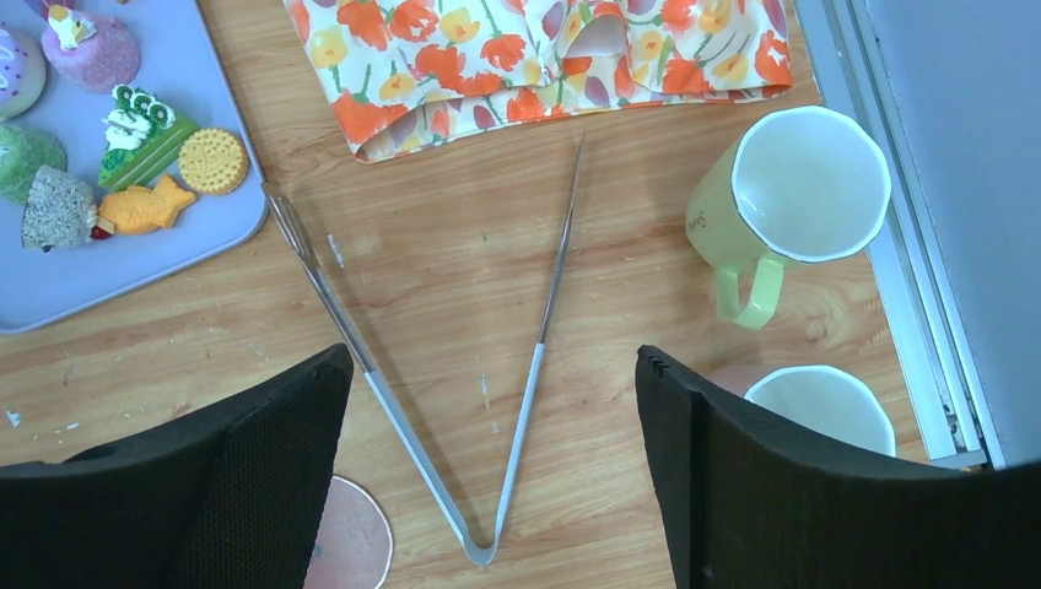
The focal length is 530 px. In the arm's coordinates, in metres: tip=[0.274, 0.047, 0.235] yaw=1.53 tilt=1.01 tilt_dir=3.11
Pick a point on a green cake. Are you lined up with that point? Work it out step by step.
Green cake: pixel (146, 134)
Where the gripper would land if lowered vertically: (510, 364)
Gap right in the picture ≈ -0.243 m
Gap up in the picture ≈ 0.150 m
Picture right, in the arm's axes = (cos(yaw), sin(yaw)) = (cos(1.53), sin(1.53)) = (0.041, 0.999)
Picture up, in the arm's axes = (-sin(yaw), cos(yaw)) = (-0.999, 0.041)
Move = gap right × picture right + gap up × picture up = -0.243 × (0.041, 0.999) + 0.150 × (-0.999, 0.041) = (-0.160, -0.237) m
Target = tip + move = (0.274, 0.047) + (-0.160, -0.237) = (0.114, -0.190) m
Length of the move = √((-0.160)² + (-0.237)²) = 0.286 m
Lined up (within 0.02 m)? 0.286 ≥ 0.02, so no
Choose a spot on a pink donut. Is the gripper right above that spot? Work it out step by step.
Pink donut: pixel (98, 64)
Where the gripper would land if lowered vertically: (510, 364)
Gap right in the picture ≈ -0.293 m
Gap up in the picture ≈ 0.208 m
Picture right, in the arm's axes = (cos(yaw), sin(yaw)) = (cos(1.53), sin(1.53)) = (0.041, 0.999)
Picture up, in the arm's axes = (-sin(yaw), cos(yaw)) = (-0.999, 0.041)
Move = gap right × picture right + gap up × picture up = -0.293 × (0.041, 0.999) + 0.208 × (-0.999, 0.041) = (-0.220, -0.284) m
Target = tip + move = (0.274, 0.047) + (-0.220, -0.284) = (0.054, -0.237) m
Length of the move = √((-0.220)² + (-0.284)²) = 0.359 m
Lined up (within 0.02 m)? 0.359 ≥ 0.02, so no
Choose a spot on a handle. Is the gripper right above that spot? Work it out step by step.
Handle: pixel (749, 315)
Where the gripper would land if lowered vertically: (510, 364)
Gap right in the picture ≈ 0.126 m
Gap up in the picture ≈ 0.024 m
Picture right, in the arm's axes = (cos(yaw), sin(yaw)) = (cos(1.53), sin(1.53)) = (0.041, 0.999)
Picture up, in the arm's axes = (-sin(yaw), cos(yaw)) = (-0.999, 0.041)
Move = gap right × picture right + gap up × picture up = 0.126 × (0.041, 0.999) + 0.024 × (-0.999, 0.041) = (-0.019, 0.127) m
Target = tip + move = (0.274, 0.047) + (-0.019, 0.127) = (0.255, 0.174) m
Length of the move = √((-0.019)² + 0.127²) = 0.128 m
Lined up (within 0.02 m)? 0.128 ≥ 0.02, so no
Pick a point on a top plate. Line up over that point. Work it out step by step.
Top plate: pixel (55, 282)
Where the gripper would land if lowered vertically: (510, 364)
Gap right in the picture ≈ -0.328 m
Gap up in the picture ≈ 0.056 m
Picture right, in the arm's axes = (cos(yaw), sin(yaw)) = (cos(1.53), sin(1.53)) = (0.041, 0.999)
Picture up, in the arm's axes = (-sin(yaw), cos(yaw)) = (-0.999, 0.041)
Move = gap right × picture right + gap up × picture up = -0.328 × (0.041, 0.999) + 0.056 × (-0.999, 0.041) = (-0.069, -0.325) m
Target = tip + move = (0.274, 0.047) + (-0.069, -0.325) = (0.205, -0.278) m
Length of the move = √((-0.069)² + (-0.325)²) = 0.332 m
Lined up before moving (within 0.02 m)? 0.332 ≥ 0.02, so no
